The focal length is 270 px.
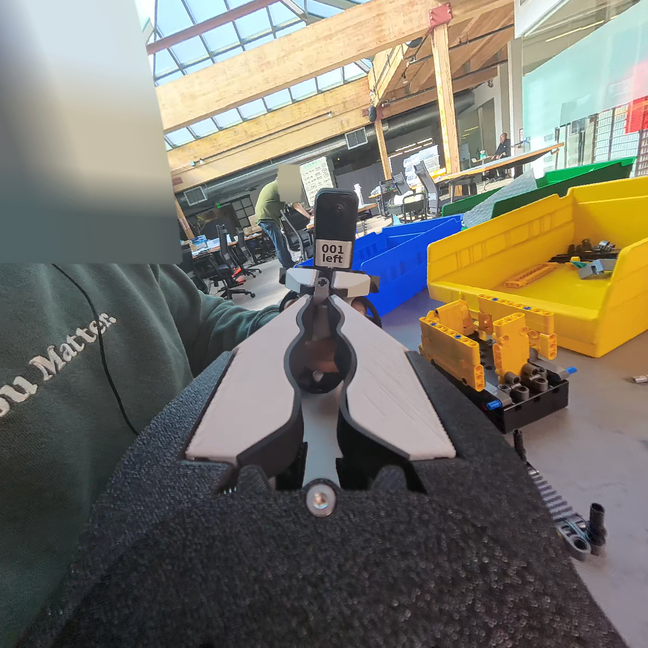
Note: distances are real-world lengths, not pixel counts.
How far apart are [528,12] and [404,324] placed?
674.1 centimetres

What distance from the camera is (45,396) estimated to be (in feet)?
0.535

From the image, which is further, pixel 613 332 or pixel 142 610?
pixel 613 332

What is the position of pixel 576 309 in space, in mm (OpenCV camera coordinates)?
(215, -12, 231)

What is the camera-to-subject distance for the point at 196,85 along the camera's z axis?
429.5 cm

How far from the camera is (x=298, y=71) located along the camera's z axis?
4.353 m

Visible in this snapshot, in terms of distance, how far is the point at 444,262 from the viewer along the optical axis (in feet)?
1.290

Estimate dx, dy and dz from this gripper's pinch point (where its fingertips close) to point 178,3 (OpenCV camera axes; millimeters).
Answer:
(-2340, -5129, 4206)

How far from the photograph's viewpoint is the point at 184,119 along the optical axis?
174.72 inches

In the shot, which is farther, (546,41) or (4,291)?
(546,41)

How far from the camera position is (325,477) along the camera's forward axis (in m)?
0.219

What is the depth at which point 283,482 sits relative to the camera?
0.208m

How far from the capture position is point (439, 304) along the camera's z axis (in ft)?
1.444

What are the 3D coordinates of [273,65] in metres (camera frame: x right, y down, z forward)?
(-0.793, -4.091, 4.299)

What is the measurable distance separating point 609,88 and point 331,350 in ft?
18.710

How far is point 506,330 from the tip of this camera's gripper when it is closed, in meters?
0.139

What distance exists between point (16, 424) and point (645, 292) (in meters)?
0.446

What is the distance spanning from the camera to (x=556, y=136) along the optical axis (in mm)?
4353

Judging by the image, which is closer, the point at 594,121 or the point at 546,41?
the point at 594,121

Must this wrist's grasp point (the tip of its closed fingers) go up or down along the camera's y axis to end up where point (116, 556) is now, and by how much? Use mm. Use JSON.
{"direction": "down", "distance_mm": 55}

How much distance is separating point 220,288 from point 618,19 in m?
6.096

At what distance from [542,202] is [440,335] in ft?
1.215

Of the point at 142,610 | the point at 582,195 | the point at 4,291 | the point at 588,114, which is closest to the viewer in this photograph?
the point at 142,610

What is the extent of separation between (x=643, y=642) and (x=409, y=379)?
0.152 m

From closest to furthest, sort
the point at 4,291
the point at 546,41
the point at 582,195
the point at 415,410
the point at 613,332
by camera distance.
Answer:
the point at 415,410
the point at 4,291
the point at 613,332
the point at 582,195
the point at 546,41

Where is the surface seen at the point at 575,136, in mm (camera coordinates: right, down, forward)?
(3815, -2834, 4116)

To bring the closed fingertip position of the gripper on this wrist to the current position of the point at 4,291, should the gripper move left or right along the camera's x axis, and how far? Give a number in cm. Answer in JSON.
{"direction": "left", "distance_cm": 19.0}
